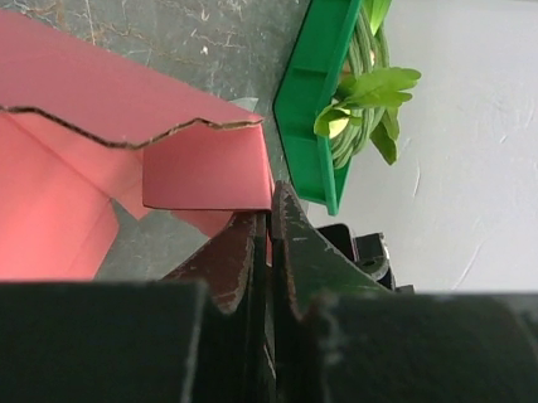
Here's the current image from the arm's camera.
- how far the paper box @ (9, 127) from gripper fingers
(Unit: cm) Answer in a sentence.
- The distance from the fingertips to the paper box is 10.6 cm.
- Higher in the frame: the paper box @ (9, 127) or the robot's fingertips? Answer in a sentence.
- In the frame, the paper box @ (9, 127) appears higher than the robot's fingertips.
